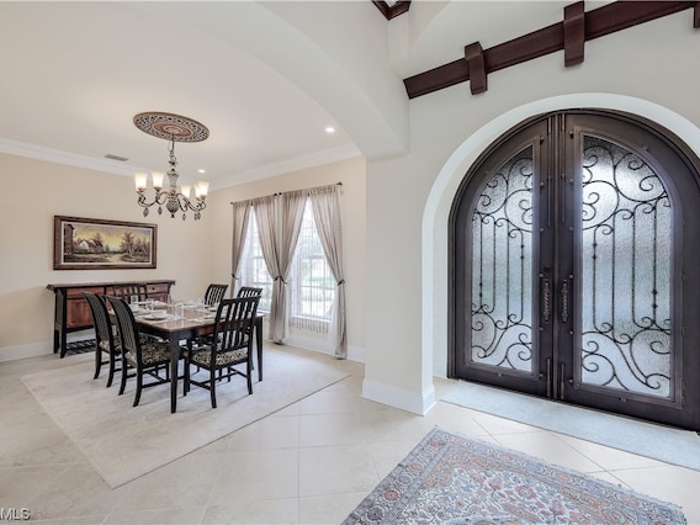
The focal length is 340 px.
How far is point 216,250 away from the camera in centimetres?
655

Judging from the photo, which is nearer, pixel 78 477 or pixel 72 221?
pixel 78 477

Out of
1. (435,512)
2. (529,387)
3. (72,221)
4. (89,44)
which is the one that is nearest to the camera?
(435,512)

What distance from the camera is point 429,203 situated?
2.90 metres

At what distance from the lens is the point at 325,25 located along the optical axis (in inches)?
85.2

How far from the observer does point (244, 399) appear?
126 inches

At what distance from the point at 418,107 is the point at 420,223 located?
104 cm

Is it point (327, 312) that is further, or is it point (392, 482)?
point (327, 312)

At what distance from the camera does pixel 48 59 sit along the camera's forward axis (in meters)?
2.59

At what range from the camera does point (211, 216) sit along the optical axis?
6625mm

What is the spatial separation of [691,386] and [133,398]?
4.77m

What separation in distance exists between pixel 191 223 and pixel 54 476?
4921mm

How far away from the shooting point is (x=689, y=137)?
6.93 ft

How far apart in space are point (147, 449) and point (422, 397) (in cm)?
215

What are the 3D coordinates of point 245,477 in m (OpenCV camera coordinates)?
(-0.65, 1.35, 2.09)

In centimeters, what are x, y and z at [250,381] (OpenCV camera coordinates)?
(-100, 120, 336)

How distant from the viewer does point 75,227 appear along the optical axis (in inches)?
192

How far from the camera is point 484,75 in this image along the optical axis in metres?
2.61

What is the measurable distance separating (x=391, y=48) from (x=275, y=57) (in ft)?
3.63

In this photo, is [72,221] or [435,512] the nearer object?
[435,512]

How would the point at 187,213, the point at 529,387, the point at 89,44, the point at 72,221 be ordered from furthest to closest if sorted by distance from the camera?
1. the point at 187,213
2. the point at 72,221
3. the point at 529,387
4. the point at 89,44

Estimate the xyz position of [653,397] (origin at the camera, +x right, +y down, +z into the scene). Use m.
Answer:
(2.46, 1.10, 2.78)

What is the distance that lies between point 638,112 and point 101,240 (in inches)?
256
